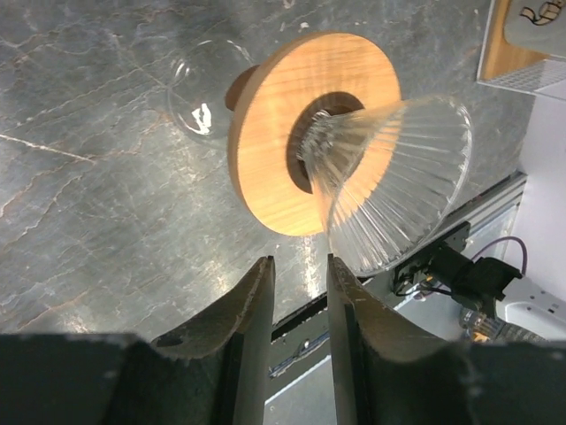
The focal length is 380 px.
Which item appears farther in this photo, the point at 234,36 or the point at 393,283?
the point at 393,283

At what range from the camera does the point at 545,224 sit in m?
0.804

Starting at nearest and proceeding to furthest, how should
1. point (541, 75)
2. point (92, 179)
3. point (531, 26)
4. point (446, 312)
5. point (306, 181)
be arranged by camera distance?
point (306, 181)
point (92, 179)
point (531, 26)
point (541, 75)
point (446, 312)

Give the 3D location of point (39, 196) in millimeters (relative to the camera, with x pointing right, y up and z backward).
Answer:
(-176, 12, -284)

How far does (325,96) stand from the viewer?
8.00 inches

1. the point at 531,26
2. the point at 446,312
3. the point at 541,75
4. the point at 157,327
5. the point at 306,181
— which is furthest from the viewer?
the point at 446,312

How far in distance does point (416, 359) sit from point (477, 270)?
0.638 metres

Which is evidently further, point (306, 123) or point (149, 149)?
point (149, 149)

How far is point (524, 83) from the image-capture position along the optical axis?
0.591 m

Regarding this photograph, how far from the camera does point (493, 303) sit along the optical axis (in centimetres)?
55.7

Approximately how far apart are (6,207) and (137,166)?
0.092 m

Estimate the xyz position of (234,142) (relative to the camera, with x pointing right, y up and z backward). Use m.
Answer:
(-0.024, 0.034, -0.191)

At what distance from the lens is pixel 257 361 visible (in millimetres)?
91

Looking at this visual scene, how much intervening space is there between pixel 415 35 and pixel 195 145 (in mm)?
279

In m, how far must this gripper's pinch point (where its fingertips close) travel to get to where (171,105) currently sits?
0.211

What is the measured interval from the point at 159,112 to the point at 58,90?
0.225ft

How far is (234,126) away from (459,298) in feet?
1.827

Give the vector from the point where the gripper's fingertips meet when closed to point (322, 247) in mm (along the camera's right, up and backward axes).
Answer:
(45, -27, -349)

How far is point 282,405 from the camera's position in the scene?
0.618 metres

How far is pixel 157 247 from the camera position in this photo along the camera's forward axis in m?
0.359

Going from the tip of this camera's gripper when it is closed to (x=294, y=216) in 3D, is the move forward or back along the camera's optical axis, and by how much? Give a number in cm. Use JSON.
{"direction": "forward", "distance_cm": 8.2}

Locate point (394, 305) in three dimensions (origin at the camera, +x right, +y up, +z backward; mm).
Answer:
(206, -170, -690)

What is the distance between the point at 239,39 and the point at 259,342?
0.282 metres

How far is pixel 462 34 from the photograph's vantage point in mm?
467

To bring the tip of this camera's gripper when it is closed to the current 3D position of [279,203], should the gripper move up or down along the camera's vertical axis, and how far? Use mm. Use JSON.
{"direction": "up", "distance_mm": 24}

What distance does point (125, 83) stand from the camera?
0.282 metres
